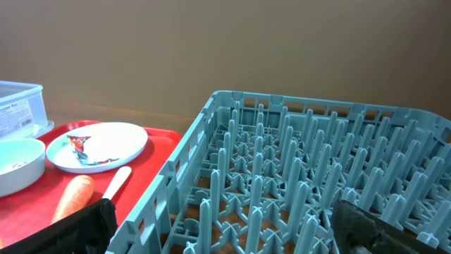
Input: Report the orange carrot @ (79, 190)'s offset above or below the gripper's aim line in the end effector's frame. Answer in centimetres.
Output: down: 14.4 cm
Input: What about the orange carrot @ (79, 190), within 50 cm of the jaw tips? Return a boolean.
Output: true
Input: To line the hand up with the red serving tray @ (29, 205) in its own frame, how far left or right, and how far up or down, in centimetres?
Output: left: 28.3 cm and down: 17.0 cm
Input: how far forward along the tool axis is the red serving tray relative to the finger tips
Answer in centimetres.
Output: 17.8 cm
